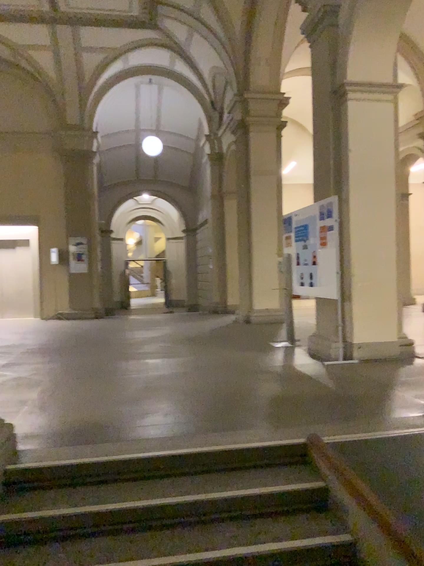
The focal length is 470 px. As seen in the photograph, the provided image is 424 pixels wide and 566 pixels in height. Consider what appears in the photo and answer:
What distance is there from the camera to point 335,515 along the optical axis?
2.52m

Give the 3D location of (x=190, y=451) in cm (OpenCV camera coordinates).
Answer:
(-13, 105, 284)

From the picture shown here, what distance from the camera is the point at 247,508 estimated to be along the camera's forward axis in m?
2.60

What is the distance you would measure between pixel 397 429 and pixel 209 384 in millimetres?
1830

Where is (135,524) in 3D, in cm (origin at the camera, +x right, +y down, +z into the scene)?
(-40, 129, 246)

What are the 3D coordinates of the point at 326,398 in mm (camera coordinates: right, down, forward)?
(965, 1009, 3910)

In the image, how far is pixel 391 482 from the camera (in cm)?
247

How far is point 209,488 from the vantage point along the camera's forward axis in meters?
2.64

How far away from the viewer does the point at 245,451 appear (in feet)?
9.55

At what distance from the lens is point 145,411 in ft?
12.0

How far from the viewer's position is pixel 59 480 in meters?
2.68

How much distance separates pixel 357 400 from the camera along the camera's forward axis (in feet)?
12.5

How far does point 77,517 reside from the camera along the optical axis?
2439 millimetres

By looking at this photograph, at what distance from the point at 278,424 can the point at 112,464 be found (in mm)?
1175
